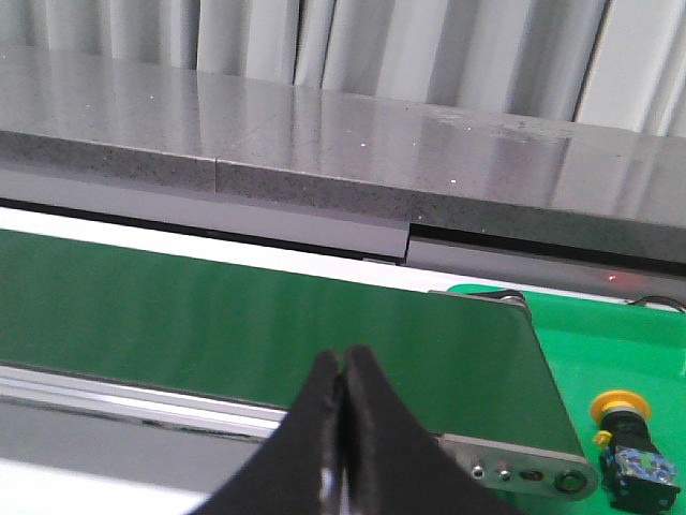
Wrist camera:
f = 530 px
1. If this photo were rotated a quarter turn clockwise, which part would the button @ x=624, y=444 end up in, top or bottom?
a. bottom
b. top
a.
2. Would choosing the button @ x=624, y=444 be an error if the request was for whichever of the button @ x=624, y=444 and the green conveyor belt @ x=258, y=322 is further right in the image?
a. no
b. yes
a.
